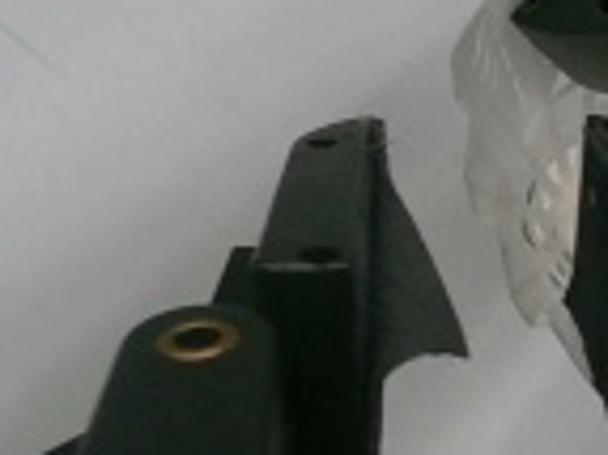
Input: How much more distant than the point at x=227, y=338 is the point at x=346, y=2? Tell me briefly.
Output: Close to 16.5 centimetres.
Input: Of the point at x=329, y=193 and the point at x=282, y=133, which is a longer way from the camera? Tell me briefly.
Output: Looks like the point at x=282, y=133.
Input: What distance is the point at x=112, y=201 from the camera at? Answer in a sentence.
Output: That's 20.7 centimetres.
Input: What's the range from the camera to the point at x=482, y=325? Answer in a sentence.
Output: I'd say 20.1 centimetres.
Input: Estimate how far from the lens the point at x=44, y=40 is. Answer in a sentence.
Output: The depth is 22.7 centimetres.
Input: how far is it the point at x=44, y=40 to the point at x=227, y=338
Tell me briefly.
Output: Estimated: 16.5 centimetres.
